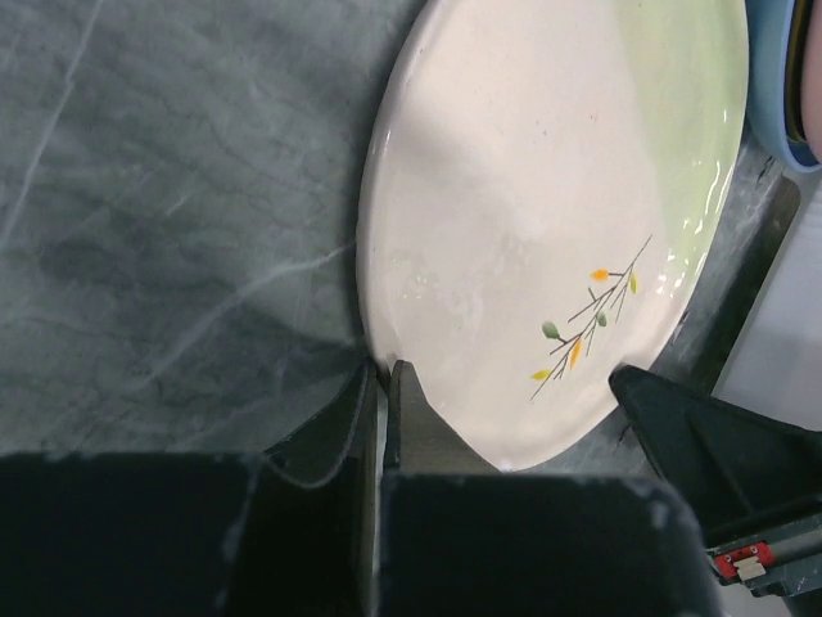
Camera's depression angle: 46 deg
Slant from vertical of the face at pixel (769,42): 22 deg
